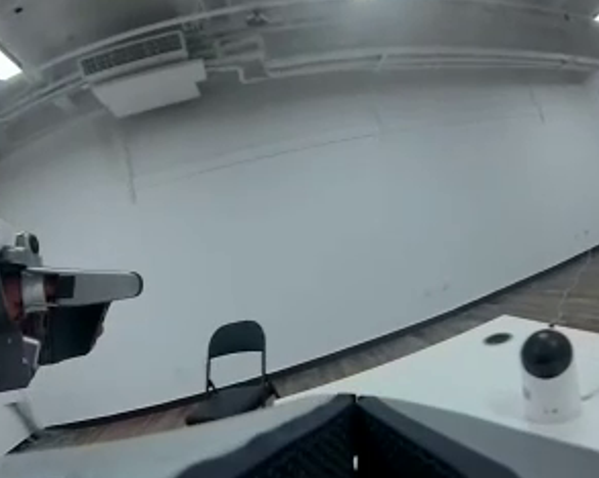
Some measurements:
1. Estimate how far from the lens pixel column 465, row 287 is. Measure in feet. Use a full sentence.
The camera's distance to pixel column 465, row 287 comes out to 9.5 ft.
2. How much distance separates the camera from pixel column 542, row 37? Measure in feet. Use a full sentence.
From the lens, pixel column 542, row 37 is about 9.5 ft away.
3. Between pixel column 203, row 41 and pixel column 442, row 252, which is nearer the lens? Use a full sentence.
Between pixel column 442, row 252 and pixel column 203, row 41, the lens is nearest to pixel column 203, row 41.
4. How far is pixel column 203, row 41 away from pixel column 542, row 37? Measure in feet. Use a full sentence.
The Euclidean distance from pixel column 203, row 41 to pixel column 542, row 37 measures 13.5 ft.
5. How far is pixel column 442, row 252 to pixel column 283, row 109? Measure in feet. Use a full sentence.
In the real scene, pixel column 442, row 252 and pixel column 283, row 109 are separated by 7.1 ft, point to point.
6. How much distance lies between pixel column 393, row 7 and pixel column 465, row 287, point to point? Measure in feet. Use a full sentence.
Pixel column 393, row 7 and pixel column 465, row 287 sit about 10.1 ft from each other.
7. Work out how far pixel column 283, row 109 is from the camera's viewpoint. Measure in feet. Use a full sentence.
Pixel column 283, row 109 is at a depth of 9.7 ft.
